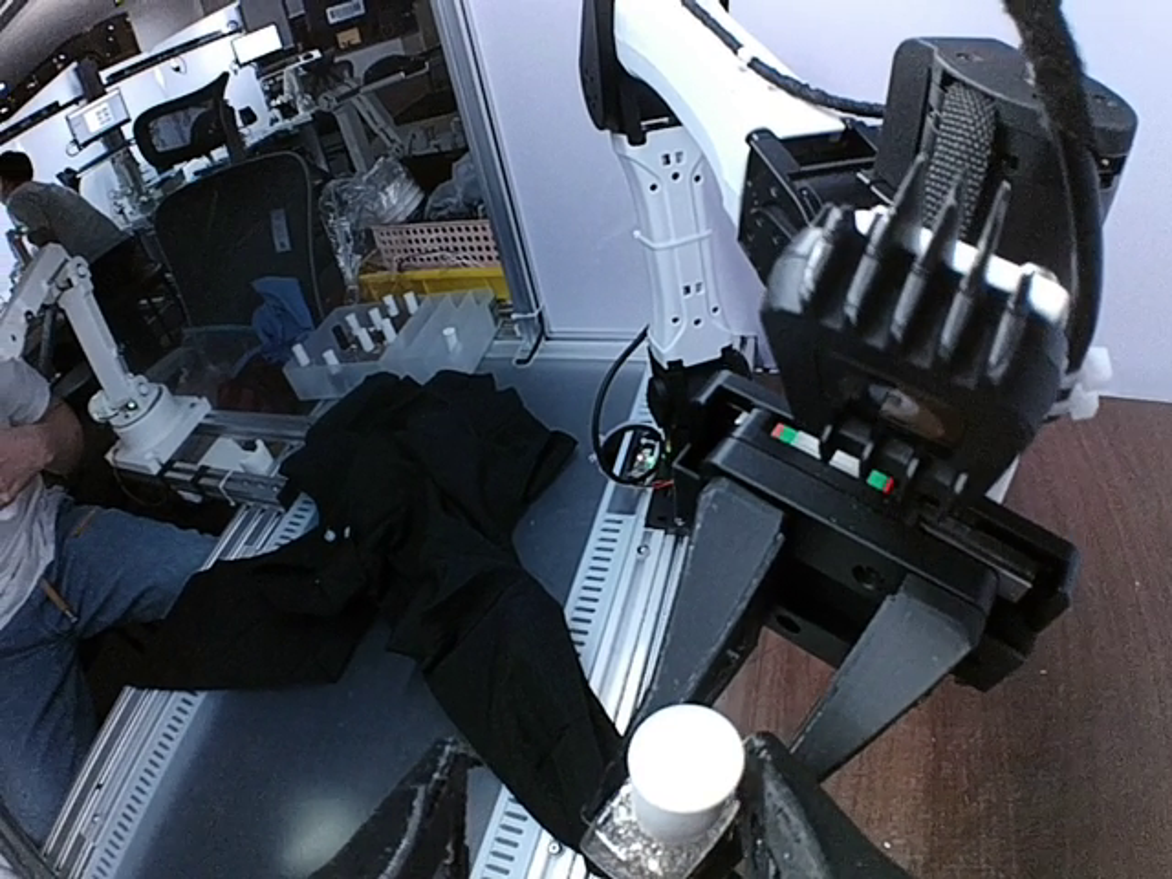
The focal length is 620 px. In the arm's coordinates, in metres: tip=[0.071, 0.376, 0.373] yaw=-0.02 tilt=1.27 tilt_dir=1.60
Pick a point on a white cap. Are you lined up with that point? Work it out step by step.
White cap: at (685, 759)
Going straight down, the gripper lands at: (616, 792)
Error right in the picture ≈ 0.013 m
Error up in the picture ≈ -0.006 m, ignoring height (the point only appears above the landing spot because of the viewpoint)
Picture right, in the arm's axes = (cos(yaw), sin(yaw)) = (cos(-0.02), sin(-0.02)) = (1.000, -0.020)
Picture up, in the arm's axes = (-sin(yaw), cos(yaw)) = (0.020, 1.000)
Move = error right × picture right + error up × picture up = 0.013 × (1.000, -0.020) + (-0.006) × (0.020, 1.000) = (0.013, -0.006) m
Target = tip + move = (0.071, 0.376) + (0.013, -0.006) = (0.084, 0.370) m
Length of the move = √(0.013² + (-0.006)²) = 0.014 m
Lined up (within 0.02 m)? 0.014 < 0.02, so yes
